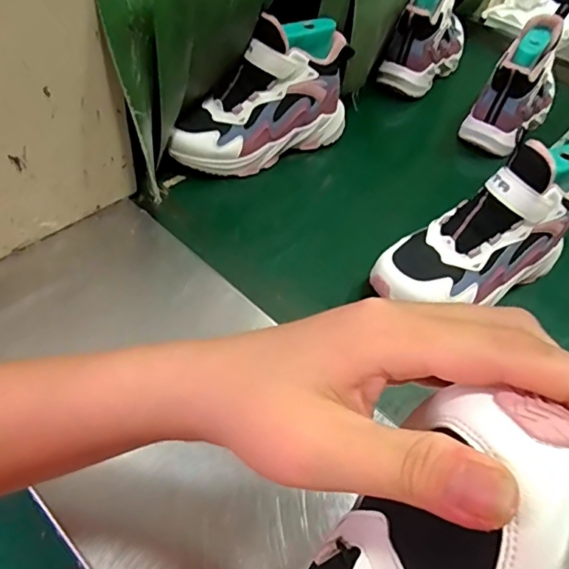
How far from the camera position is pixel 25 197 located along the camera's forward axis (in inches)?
18.95

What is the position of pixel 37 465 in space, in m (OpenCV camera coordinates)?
(-0.114, 0.083, 0.239)

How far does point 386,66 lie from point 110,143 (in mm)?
474

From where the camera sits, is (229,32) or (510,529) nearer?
(510,529)

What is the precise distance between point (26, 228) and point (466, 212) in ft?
1.41

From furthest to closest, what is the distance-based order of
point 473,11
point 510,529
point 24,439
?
point 473,11, point 24,439, point 510,529

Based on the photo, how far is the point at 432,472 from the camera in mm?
150

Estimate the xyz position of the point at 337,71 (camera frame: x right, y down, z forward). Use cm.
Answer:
(6.7, -27.3, 67.9)

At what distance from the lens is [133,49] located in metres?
0.47

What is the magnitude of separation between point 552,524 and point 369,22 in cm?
68.9

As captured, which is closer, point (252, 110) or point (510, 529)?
point (510, 529)

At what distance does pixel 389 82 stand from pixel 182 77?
37.7 centimetres

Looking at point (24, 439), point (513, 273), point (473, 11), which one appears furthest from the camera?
point (473, 11)

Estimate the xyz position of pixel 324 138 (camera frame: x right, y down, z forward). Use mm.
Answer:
(54, -196, 712)

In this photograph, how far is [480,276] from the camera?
526 mm

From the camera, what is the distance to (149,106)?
20.59 inches

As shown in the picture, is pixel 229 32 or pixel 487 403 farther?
pixel 229 32

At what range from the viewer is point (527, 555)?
0.465ft

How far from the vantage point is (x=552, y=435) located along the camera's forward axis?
148 mm

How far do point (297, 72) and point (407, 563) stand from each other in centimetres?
57.8

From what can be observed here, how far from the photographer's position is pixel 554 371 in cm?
15.4

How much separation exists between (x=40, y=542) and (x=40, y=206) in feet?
2.60

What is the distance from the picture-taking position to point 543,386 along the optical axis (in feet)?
0.51
